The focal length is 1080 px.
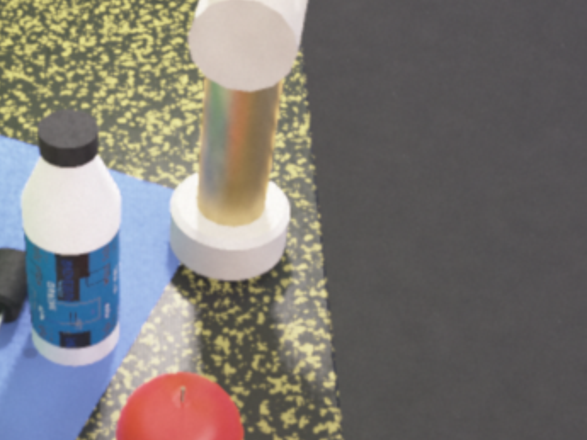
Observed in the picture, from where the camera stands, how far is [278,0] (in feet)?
1.789

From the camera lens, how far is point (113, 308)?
596 mm

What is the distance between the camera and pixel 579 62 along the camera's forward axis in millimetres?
2583

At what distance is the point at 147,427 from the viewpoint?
0.520m

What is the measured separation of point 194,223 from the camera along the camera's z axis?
2.146 ft

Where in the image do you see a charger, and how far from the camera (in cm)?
[0,289], 60.9 cm

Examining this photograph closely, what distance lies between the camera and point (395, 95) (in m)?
2.408

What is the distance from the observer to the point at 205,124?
24.29 inches

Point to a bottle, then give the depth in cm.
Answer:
(72, 243), 54.1 cm
